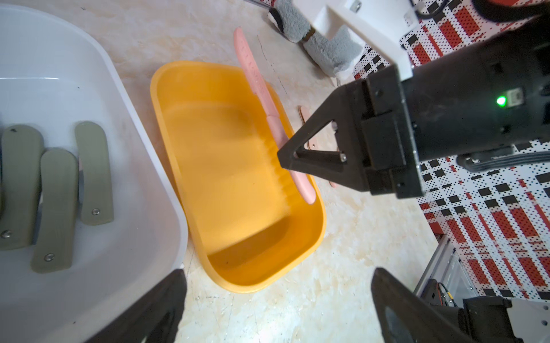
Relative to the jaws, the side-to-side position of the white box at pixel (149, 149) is 11.1 cm to the left.
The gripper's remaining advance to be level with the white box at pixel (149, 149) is 9.5 cm.
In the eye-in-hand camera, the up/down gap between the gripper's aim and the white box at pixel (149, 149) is 2.7 cm up.
